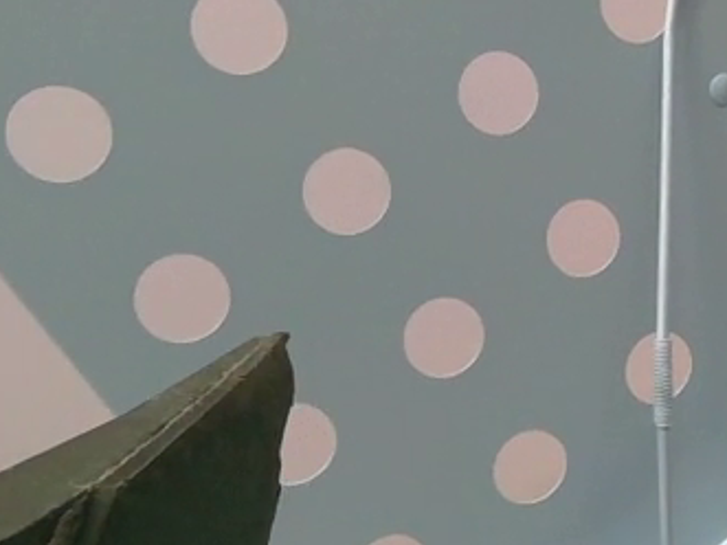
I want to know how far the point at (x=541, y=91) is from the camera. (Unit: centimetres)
About 23 cm

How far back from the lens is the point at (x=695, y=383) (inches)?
About 10 in

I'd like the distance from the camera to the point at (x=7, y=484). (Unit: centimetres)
About 10 cm

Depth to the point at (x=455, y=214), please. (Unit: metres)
About 0.23 m

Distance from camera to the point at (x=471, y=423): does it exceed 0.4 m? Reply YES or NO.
NO

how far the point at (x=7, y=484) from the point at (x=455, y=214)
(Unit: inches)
About 6 in

